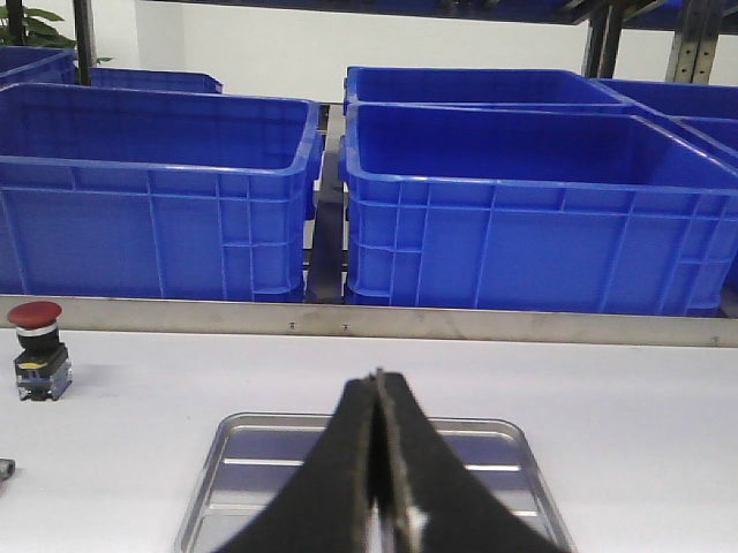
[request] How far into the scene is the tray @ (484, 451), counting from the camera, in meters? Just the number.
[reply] 0.439
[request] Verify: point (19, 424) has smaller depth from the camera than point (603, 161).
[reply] yes
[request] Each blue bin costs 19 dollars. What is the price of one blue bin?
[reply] 19 dollars
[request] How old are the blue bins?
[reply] I can't tell the age of the blue bins from the photo.
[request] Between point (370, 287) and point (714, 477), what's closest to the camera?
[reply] point (714, 477)
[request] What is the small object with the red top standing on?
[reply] It is standing on the white surface in front of the blue bins.
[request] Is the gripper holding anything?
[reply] Nothing that can be seen.
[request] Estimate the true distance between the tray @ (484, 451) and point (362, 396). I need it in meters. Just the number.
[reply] 0.370
